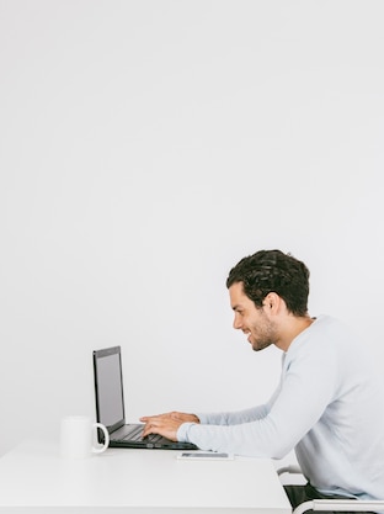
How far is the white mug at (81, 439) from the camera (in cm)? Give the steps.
Opposite edges: (59, 436), (109, 436)
Actual size ≈ 14.3 cm
Size in pixels = 109 - 59 = 50 px
Focal length ≈ 880 px
Depth = focal length · actual size / size in pixels = 880 · 14.3 / 50 = 251.7 cm
